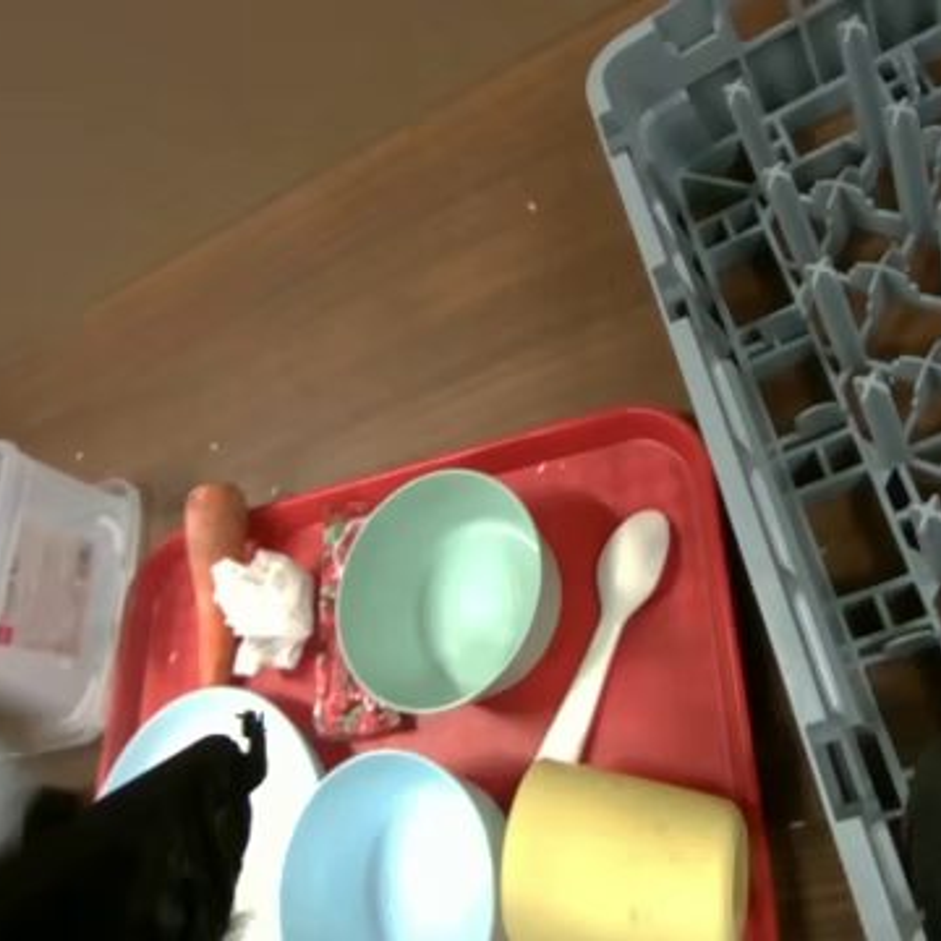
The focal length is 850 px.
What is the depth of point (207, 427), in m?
0.607
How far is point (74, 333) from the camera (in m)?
0.732
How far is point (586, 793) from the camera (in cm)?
33.0
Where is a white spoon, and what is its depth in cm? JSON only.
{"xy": [633, 552], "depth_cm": 40.6}
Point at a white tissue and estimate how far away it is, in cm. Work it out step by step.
Pixel: (262, 589)
Edges: (257, 552), (278, 668)
Size in the image = √((278 - 257)² + (668 - 552)²) = 118 px
Physical size ≈ 6.6 cm
Distance = focal length · physical size / size in the image = 850 · 6.6 / 118 = 47.5 cm
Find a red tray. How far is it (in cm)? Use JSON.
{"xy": [594, 469], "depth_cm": 44.7}
